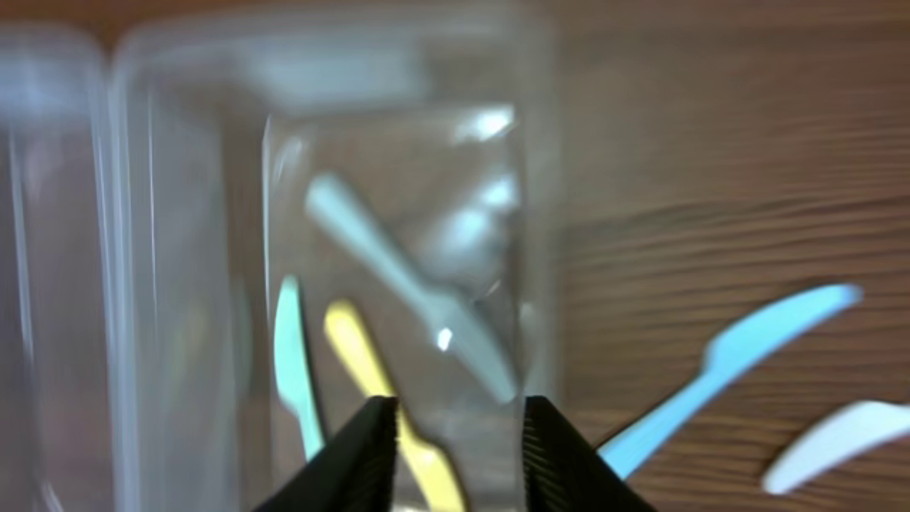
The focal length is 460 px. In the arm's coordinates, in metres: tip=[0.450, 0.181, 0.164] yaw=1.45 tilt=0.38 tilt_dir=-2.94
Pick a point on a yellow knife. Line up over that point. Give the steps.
Yellow knife: pixel (346, 332)
Going straight down, the gripper lands at: (490, 292)
Offset right in the picture ≈ -0.087 m
Offset up in the picture ≈ -0.026 m
Picture right, in the arm's axes = (cos(yaw), sin(yaw)) = (cos(1.45), sin(1.45)) = (0.121, 0.993)
Picture up, in the arm's axes = (-sin(yaw), cos(yaw)) = (-0.993, 0.121)
Move = offset right × picture right + offset up × picture up = -0.087 × (0.121, 0.993) + (-0.026) × (-0.993, 0.121) = (0.015, -0.090) m
Target = tip + move = (0.450, 0.181) + (0.015, -0.090) = (0.465, 0.091) m
Distance to move = √(0.015² + (-0.090)²) = 0.091 m
Lined up already (within 0.02 m)? 0.091 ≥ 0.02, so no
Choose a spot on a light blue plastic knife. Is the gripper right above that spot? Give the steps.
Light blue plastic knife: pixel (750, 340)
Going straight down, the gripper lands at: (490, 292)
Offset right in the picture ≈ 0.143 m
Offset up in the picture ≈ -0.022 m
Picture right, in the arm's axes = (cos(yaw), sin(yaw)) = (cos(1.45), sin(1.45)) = (0.121, 0.993)
Picture up, in the arm's axes = (-sin(yaw), cos(yaw)) = (-0.993, 0.121)
Move = offset right × picture right + offset up × picture up = 0.143 × (0.121, 0.993) + (-0.022) × (-0.993, 0.121) = (0.039, 0.139) m
Target = tip + move = (0.450, 0.181) + (0.039, 0.139) = (0.489, 0.320) m
Distance to move = √(0.039² + 0.139²) = 0.144 m
Lined up (within 0.02 m)? 0.144 ≥ 0.02, so no
